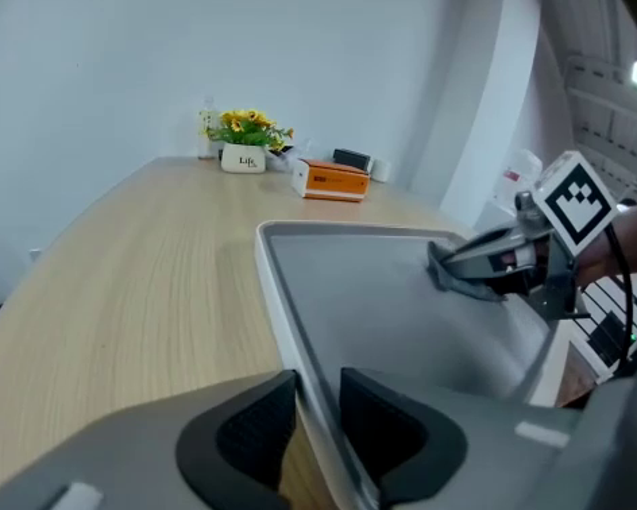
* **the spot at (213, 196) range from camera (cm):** 35.1
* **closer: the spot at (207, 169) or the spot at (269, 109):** spot at (207, 169)
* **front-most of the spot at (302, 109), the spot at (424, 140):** spot at (302, 109)
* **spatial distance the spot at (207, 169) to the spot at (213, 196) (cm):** 25.4
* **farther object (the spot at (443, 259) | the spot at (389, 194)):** spot at (389, 194)
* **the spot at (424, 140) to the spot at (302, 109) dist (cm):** 74.4
